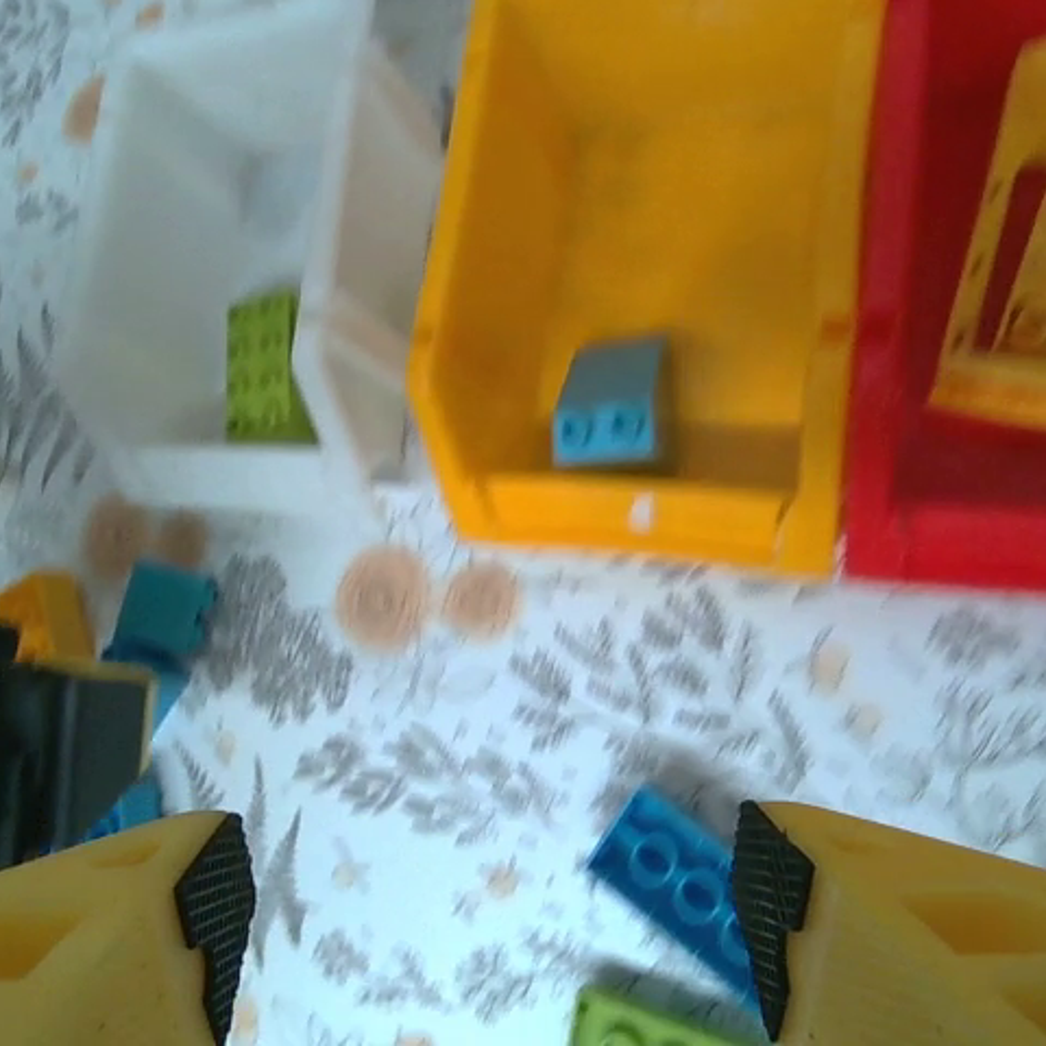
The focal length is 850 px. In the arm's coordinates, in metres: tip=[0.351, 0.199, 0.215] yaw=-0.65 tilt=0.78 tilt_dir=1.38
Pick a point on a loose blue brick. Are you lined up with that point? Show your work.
Loose blue brick: at (676, 874)
Spot straight below the gripper: (737, 768)
Offset right in the image ≈ -0.018 m
Offset up in the image ≈ -0.030 m
Image right, in the arm's axes = (cos(yaw), sin(yaw)) = (cos(-0.65), sin(-0.65)) = (0.796, -0.605)
Image up, in the arm's axes = (-sin(yaw), cos(yaw)) = (0.605, 0.796)
Move = offset right × image right + offset up × image up = -0.018 × (0.796, -0.605) + (-0.030) × (0.605, 0.796) = (-0.032, -0.013) m
Target = tip + move = (0.351, 0.199) + (-0.032, -0.013) = (0.319, 0.186) m
Length of the move = √((-0.032)² + (-0.013)²) = 0.035 m
Lined up (within 0.02 m)? 0.035 ≥ 0.02, so no
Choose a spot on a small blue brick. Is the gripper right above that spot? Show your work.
Small blue brick: at (611, 402)
Spot straight below the gripper: (737, 768)
Offset right in the image ≈ -0.023 m
Offset up in the image ≈ 0.112 m
Image right, in the arm's axes = (cos(yaw), sin(yaw)) = (cos(-0.65), sin(-0.65)) = (0.796, -0.605)
Image up, in the arm's axes = (-sin(yaw), cos(yaw)) = (0.605, 0.796)
Move = offset right × image right + offset up × image up = -0.023 × (0.796, -0.605) + 0.112 × (0.605, 0.796) = (0.049, 0.103) m
Target = tip + move = (0.351, 0.199) + (0.049, 0.103) = (0.400, 0.302) m
Length of the move = √(0.049² + 0.103²) = 0.114 m
Lined up (within 0.02 m)? 0.114 ≥ 0.02, so no
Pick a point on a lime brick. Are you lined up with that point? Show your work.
Lime brick: at (269, 360)
Spot straight below the gripper: (737, 768)
Offset right in the image ≈ -0.166 m
Offset up in the image ≈ 0.160 m
Image right, in the arm's axes = (cos(yaw), sin(yaw)) = (cos(-0.65), sin(-0.65)) = (0.796, -0.605)
Image up, in the arm's axes = (-sin(yaw), cos(yaw)) = (0.605, 0.796)
Move = offset right × image right + offset up × image up = -0.166 × (0.796, -0.605) + 0.160 × (0.605, 0.796) = (-0.035, 0.228) m
Target = tip + move = (0.351, 0.199) + (-0.035, 0.228) = (0.316, 0.427) m
Length of the move = √((-0.035)² + 0.228²) = 0.231 m
Lined up (within 0.02 m)? 0.231 ≥ 0.02, so no
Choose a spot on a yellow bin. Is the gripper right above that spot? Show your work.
Yellow bin: at (519, 262)
Spot straight below the gripper: (737, 768)
Offset right in the image ≈ -0.052 m
Offset up in the image ≈ 0.169 m
Image right, in the arm's axes = (cos(yaw), sin(yaw)) = (cos(-0.65), sin(-0.65)) = (0.796, -0.605)
Image up, in the arm's axes = (-sin(yaw), cos(yaw)) = (0.605, 0.796)
Move = offset right × image right + offset up × image up = -0.052 × (0.796, -0.605) + 0.169 × (0.605, 0.796) = (0.061, 0.166) m
Target = tip + move = (0.351, 0.199) + (0.061, 0.166) = (0.412, 0.365) m
Length of the move = √(0.061² + 0.166²) = 0.177 m
Lined up (within 0.02 m)? 0.177 ≥ 0.02, so no
